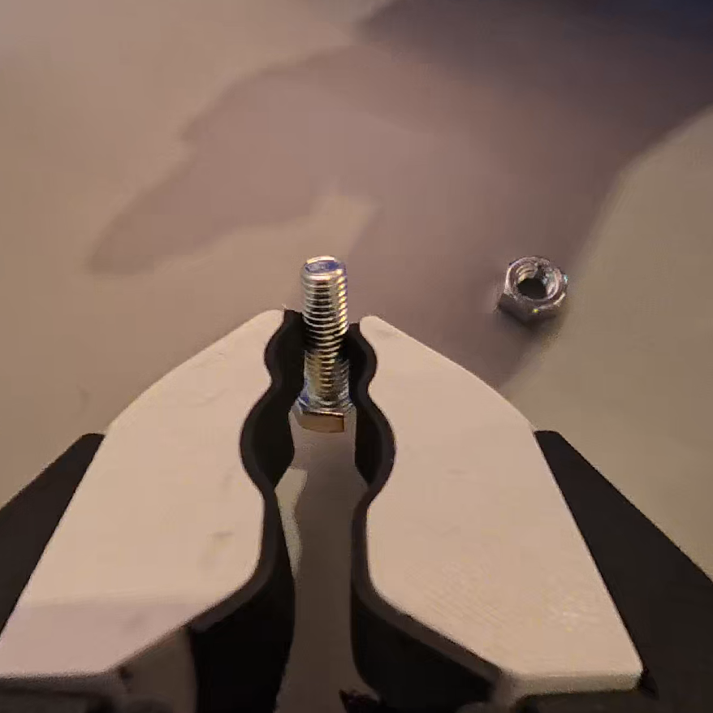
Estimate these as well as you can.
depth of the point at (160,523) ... 3 inches
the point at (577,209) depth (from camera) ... 8 inches
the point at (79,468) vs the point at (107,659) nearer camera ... the point at (107,659)
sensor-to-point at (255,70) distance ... 9 inches
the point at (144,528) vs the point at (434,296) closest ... the point at (144,528)
